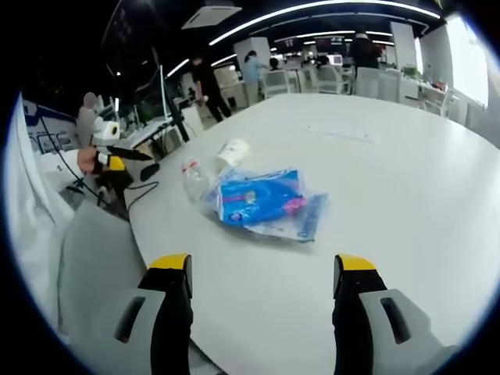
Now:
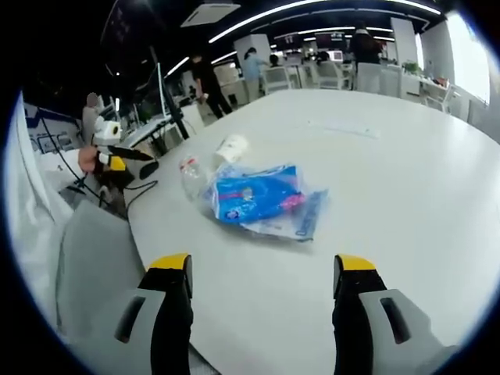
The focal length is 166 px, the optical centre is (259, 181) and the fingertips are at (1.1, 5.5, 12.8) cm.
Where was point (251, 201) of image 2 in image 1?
[254, 203]
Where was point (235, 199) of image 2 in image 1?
[238, 202]
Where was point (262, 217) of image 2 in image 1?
[265, 219]
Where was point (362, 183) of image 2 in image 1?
[360, 188]
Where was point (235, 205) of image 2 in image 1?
[238, 207]
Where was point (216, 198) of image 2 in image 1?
[220, 201]
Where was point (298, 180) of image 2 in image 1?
[299, 184]
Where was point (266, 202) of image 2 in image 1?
[268, 205]
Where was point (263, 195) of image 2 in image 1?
[266, 198]
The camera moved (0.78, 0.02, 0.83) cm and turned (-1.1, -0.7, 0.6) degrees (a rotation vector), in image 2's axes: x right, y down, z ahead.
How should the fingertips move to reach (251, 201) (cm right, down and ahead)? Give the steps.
Match in image 1: (254, 203)
Lens distortion: small
Corrected for the turn = (254, 203) rotated by (1.1, 0.7, -0.6) degrees = (256, 200)
Disparity in x = 256 - 251 = 5 px, too small to triangulate
Estimated depth: about 25.3 cm
Right of the camera = (x - centre x) * depth / focal length = (251 - 259) * 25.3 / 166 = -1.2 cm
Down from the camera = (y - centre y) * depth / focal length = (201 - 181) * 25.3 / 166 = 3.0 cm
From the fingertips = (right, down, depth) - fingertips = (-1.2, 3.0, 25.3) - (1.1, 5.5, 12.8) = (-2.3, -2.5, 12.5) cm
Between the fingers? no
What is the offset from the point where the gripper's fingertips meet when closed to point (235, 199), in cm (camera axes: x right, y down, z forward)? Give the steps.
Match in image 1: (238, 202)
Lens distortion: small
Corrected for the turn = (238, 202) rotated by (1.1, 0.7, -0.6) degrees = (240, 199)
Disparity in x = 240 - 235 = 5 px, too small to triangulate
Estimated depth: about 25.7 cm
Right of the camera = (x - centre x) * depth / focal length = (235 - 259) * 25.7 / 166 = -3.7 cm
Down from the camera = (y - centre y) * depth / focal length = (199 - 181) * 25.7 / 166 = 2.8 cm
From the fingertips = (right, down, depth) - fingertips = (-3.7, 2.8, 25.7) - (1.1, 5.5, 12.8) = (-4.8, -2.7, 12.9) cm
Between the fingers? no
